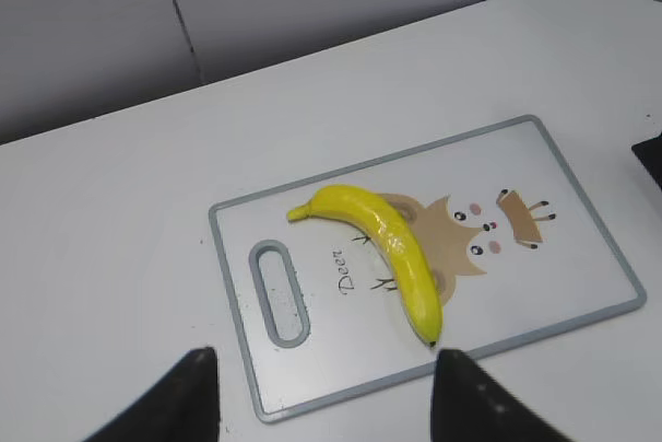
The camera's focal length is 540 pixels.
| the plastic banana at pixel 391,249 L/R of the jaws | right |
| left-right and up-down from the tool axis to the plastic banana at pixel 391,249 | right 6.7 cm, down 10.6 cm |
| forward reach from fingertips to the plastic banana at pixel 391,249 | 35.9 cm |
